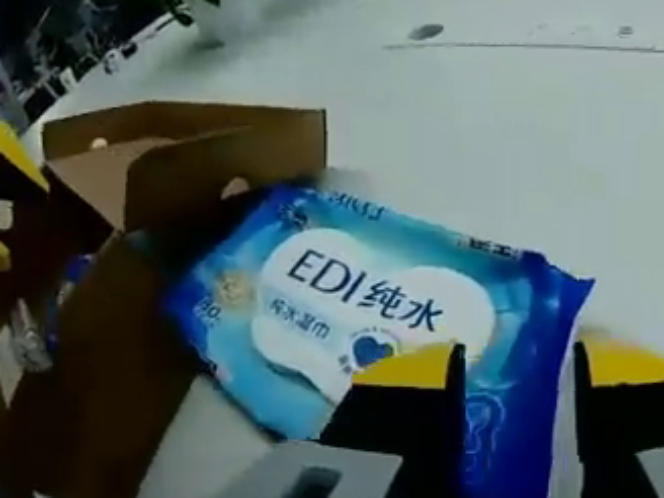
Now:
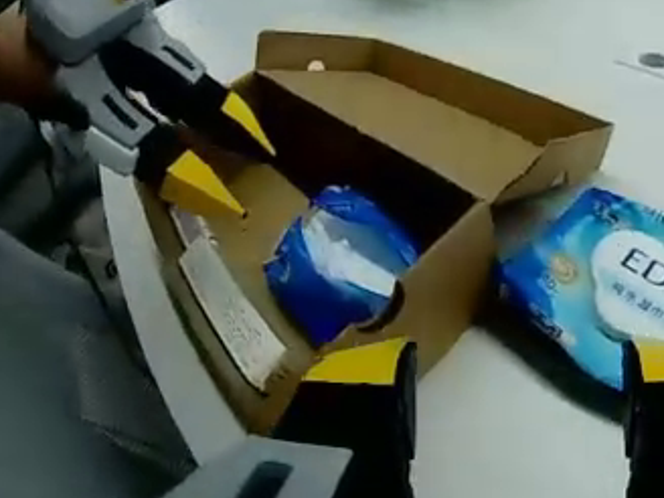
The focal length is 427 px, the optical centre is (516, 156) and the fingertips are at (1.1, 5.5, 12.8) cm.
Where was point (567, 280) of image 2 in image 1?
[237, 304]
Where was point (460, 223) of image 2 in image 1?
[93, 261]
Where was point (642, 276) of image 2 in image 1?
[311, 284]
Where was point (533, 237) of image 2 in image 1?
[199, 261]
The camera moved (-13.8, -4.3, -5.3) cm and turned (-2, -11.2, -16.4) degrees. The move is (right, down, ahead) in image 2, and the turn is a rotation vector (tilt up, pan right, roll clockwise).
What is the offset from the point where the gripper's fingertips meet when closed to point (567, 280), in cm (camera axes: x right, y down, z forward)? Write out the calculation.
Same point in image 1: (237, 304)
Lens distortion: too large to triangulate
Estimated depth ~ 23.0 cm
Right of the camera ~ 2.8 cm
Down from the camera ~ 6.9 cm
From the fingertips = (right, down, depth) - fingertips = (2.8, 6.9, 23.0) - (1.1, 5.5, 12.8) = (1.7, 1.4, 10.2) cm
If I closed now, would that point be between the fingertips? no
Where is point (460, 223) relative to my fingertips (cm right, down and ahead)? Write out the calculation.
Same point in image 1: (93, 261)
Lens distortion: too large to triangulate
Estimated depth ~ 20.2 cm
Right of the camera = (x - centre x) * depth / focal length = (460 - 516) * 20.2 / 427 = -2.6 cm
Down from the camera = (y - centre y) * depth / focal length = (223 - 156) * 20.2 / 427 = 3.2 cm
From the fingertips = (right, down, depth) - fingertips = (-2.6, 3.2, 20.2) - (1.1, 5.5, 12.8) = (-3.7, -2.3, 7.4) cm
If I closed now, would that point be between the fingertips? no
